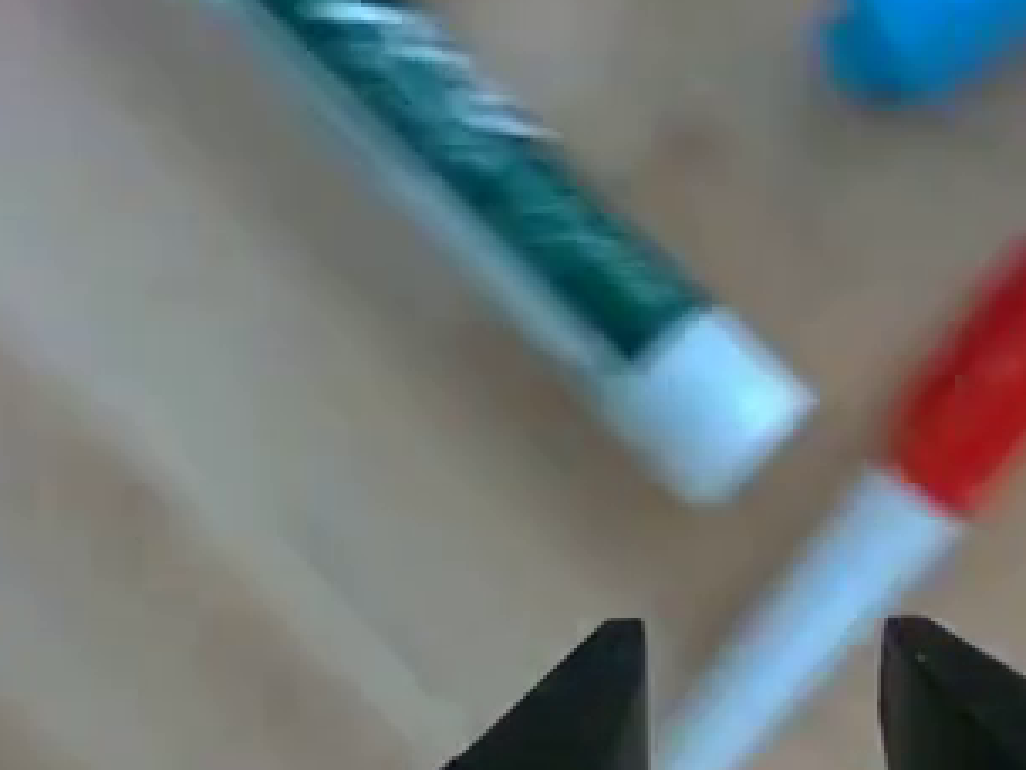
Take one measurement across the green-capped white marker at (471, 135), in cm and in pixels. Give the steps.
Real size ≈ 1.7 cm
Edges: (406, 201), (508, 98)
Apparent size = √((508 − 406)² + (201 − 98)²) = 145 px
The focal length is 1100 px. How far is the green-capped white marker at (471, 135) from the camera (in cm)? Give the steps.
Depth = focal length × real size / apparent size = 1100 × 1.7 / 145 = 12.9 cm
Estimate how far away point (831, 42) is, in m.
0.119
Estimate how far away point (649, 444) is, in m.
0.125
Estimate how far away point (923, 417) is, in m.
0.130
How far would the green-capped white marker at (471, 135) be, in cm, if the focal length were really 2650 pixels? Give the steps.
Depth = focal length × real size / apparent size = 2650 × 1.7 / 145 = 31.1 cm
